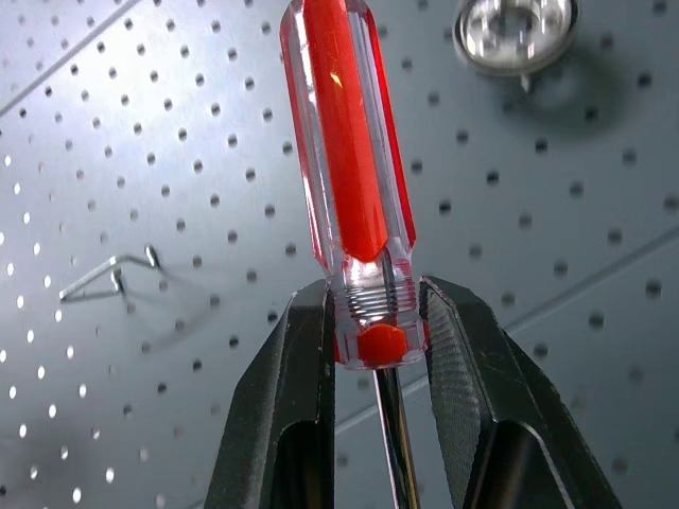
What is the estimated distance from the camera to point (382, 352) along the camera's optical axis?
0.096 metres

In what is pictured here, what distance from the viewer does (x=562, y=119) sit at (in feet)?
0.645

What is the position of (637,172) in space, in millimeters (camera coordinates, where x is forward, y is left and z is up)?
(185, -133, 37)

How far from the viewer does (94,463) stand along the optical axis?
24.5 cm

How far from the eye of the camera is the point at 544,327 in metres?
0.189

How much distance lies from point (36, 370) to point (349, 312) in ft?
0.862

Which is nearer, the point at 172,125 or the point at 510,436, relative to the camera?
the point at 510,436

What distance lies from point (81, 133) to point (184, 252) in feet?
0.417

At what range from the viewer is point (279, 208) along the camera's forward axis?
0.769 feet

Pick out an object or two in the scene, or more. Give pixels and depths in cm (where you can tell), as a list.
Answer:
- bare metal hook (116, 278): 25.5 cm
- red clear-handled screwdriver (344, 147)

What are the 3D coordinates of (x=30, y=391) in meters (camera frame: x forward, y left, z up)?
(0.263, 0.196, -0.087)

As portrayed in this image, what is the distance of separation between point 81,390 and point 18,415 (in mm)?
49

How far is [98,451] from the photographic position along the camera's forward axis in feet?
0.807

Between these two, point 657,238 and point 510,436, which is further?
point 657,238

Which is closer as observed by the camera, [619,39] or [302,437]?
[302,437]

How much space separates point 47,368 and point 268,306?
157mm

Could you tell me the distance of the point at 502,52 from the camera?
0.183 meters

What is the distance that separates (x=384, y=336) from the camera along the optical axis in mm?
96
